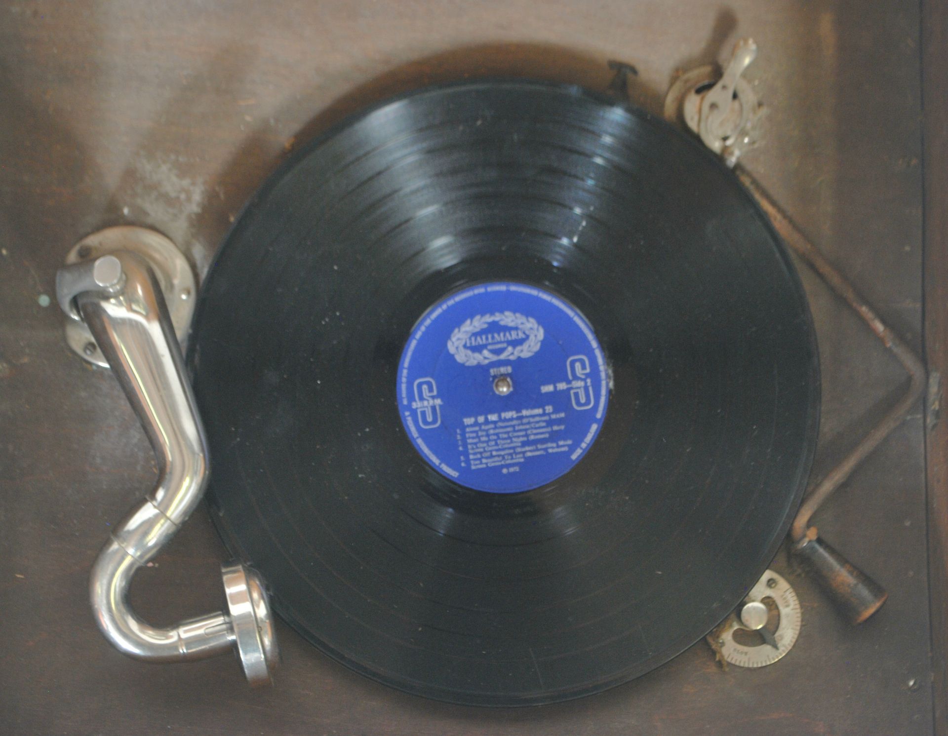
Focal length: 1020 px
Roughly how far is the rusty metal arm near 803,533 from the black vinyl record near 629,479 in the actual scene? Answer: Roughly 4.1 inches.
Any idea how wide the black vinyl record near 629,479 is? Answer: Roughly 11.7 inches.
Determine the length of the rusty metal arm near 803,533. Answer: Roughly 9.5 inches.
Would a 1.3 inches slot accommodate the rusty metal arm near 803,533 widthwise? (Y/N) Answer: N.
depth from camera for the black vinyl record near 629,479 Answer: Roughly 19.4 inches.
